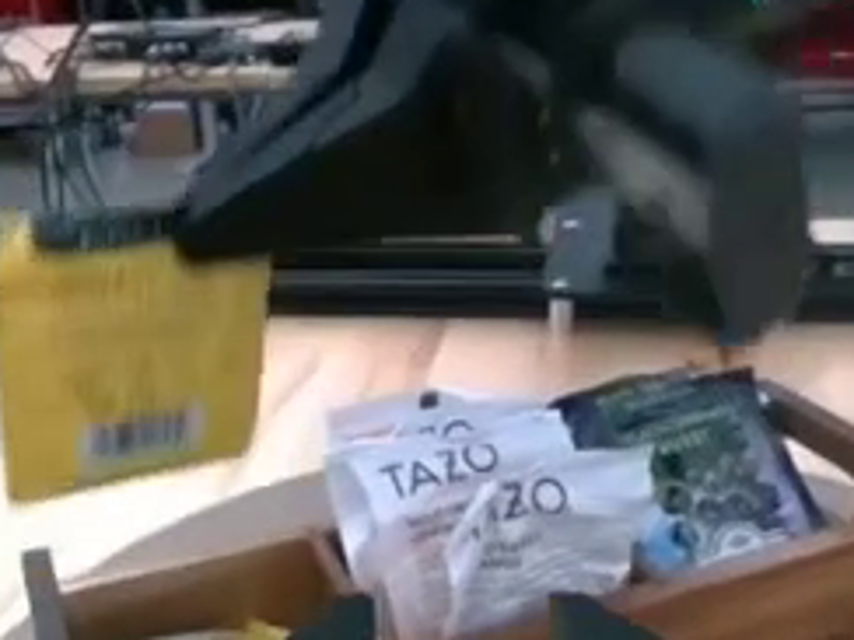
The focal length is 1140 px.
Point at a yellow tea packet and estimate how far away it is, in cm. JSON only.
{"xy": [134, 365], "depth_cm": 25.7}
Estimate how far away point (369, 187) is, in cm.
24.7
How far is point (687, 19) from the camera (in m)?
0.241
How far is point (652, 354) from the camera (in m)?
0.560
